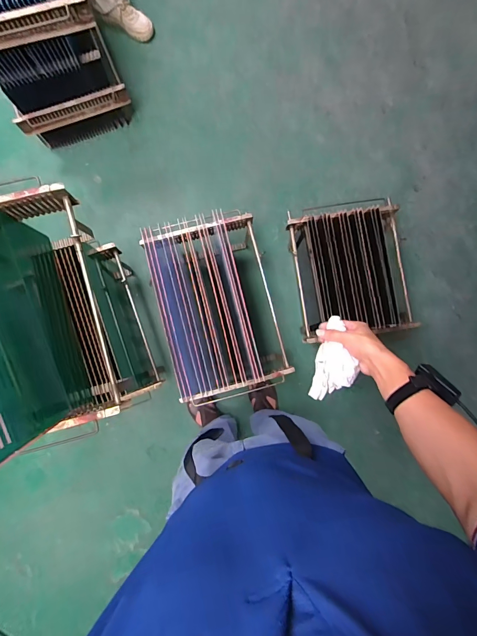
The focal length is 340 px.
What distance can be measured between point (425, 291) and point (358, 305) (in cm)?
47.6

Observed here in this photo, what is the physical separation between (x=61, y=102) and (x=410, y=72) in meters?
1.474

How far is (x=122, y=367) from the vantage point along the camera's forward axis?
1228mm

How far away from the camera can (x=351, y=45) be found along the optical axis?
1.439 m

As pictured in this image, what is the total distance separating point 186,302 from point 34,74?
88.4 centimetres

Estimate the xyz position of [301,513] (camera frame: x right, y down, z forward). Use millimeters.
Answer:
(54, 168, 294)

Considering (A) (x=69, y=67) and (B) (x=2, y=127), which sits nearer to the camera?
(A) (x=69, y=67)

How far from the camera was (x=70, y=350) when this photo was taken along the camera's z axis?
99.3 cm

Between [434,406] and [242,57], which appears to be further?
[242,57]

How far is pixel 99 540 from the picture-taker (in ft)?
4.574

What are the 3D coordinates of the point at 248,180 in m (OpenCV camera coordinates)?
(0.044, -0.617, 1.539)

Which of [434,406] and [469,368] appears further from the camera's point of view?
[469,368]

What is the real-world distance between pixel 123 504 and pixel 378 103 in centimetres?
195.8

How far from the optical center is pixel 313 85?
1515mm

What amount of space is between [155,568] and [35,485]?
1.365 meters

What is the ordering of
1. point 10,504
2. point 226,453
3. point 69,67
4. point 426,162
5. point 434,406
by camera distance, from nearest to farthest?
point 434,406, point 226,453, point 69,67, point 10,504, point 426,162

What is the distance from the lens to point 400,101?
4.891 feet

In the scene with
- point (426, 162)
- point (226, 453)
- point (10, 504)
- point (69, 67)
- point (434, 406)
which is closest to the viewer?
point (434, 406)

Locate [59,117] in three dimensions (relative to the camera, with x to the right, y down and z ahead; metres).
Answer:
(-0.667, -0.749, 1.279)

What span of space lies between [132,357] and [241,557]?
3.428 feet

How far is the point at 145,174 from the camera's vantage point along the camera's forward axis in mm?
1478

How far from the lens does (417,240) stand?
1.438 metres

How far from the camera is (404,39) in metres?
1.506
